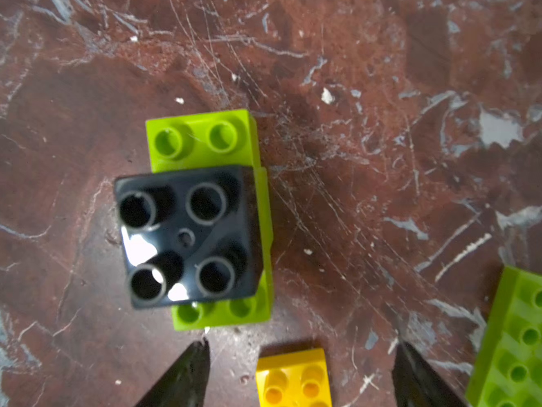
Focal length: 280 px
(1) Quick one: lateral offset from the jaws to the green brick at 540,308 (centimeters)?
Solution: 10.1 to the right
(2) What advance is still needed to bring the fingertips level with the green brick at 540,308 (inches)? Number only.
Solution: 0.9
